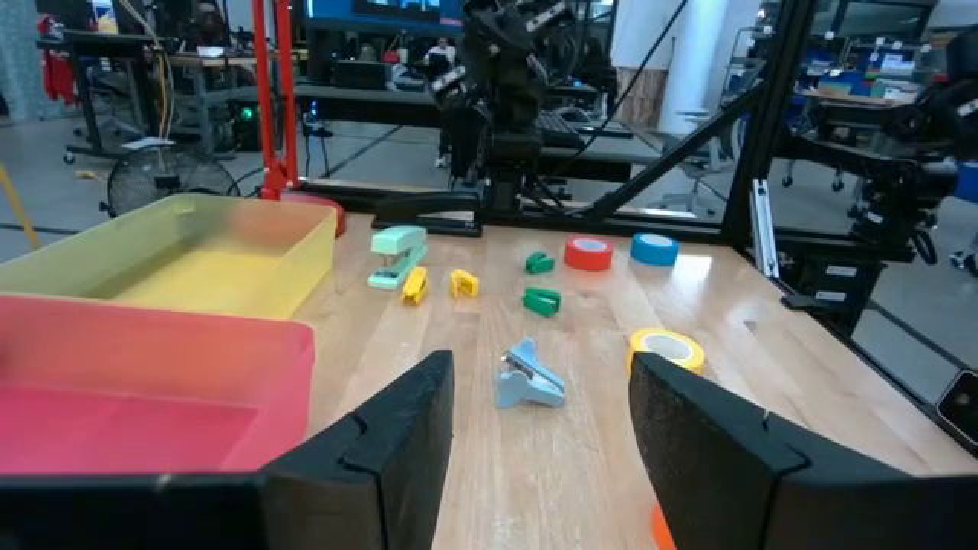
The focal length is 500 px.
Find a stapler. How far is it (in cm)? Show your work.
Pixel: (399, 243)
Edges: (396, 287), (401, 226)
Apparent span = sqrt((401 - 396)^2 + (287 - 226)^2) = 61 px
Actual span: about 6.9 cm
Distance = focal length * actual span / apparent span = 500 * 6.9 / 61 = 56.6 cm
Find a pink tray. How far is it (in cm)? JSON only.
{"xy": [144, 390], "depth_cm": 34.6}
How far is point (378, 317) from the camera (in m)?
0.478
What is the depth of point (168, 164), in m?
2.463
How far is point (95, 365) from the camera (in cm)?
34.0
